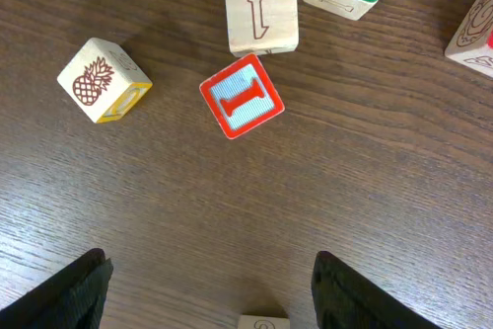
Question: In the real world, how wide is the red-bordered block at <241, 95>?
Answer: I'd estimate 3.0 cm.

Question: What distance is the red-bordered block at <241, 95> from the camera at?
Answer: Maybe 14.5 cm.

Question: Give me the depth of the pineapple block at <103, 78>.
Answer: Around 15.7 cm.

